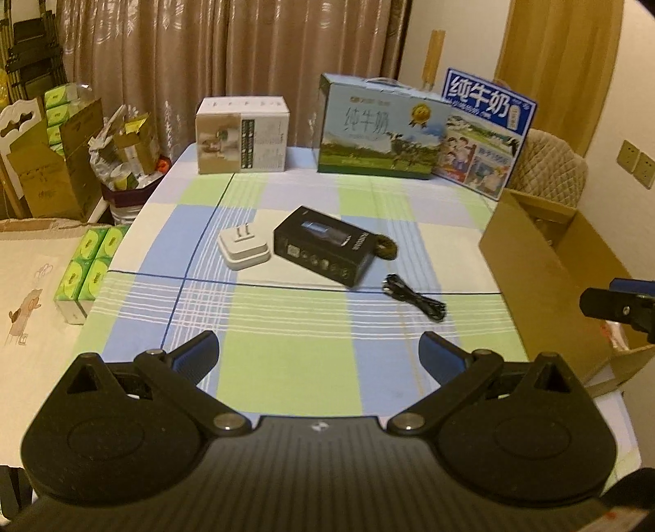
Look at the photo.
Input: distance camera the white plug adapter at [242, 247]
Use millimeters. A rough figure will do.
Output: I'd estimate 401 mm.
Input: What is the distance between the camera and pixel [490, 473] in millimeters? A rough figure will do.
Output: I'd say 39 mm.
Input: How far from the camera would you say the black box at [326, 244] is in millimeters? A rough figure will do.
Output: Its depth is about 399 mm.
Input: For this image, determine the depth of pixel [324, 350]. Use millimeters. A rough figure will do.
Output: Approximately 335 mm.
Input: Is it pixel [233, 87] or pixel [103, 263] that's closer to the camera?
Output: Pixel [103, 263] is nearer the lens.
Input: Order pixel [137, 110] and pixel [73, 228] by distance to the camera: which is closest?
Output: Pixel [73, 228] is closest.
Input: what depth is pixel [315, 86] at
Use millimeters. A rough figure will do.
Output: I'd say 1341 mm.
